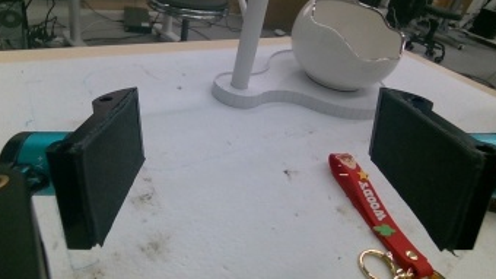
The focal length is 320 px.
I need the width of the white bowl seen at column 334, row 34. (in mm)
roughly 127 mm

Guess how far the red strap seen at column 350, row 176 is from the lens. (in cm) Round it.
Somewhere near 26 cm.

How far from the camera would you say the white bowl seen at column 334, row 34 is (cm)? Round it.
Close to 35 cm.

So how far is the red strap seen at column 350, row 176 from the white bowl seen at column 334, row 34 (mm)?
Around 161 mm, point to point.

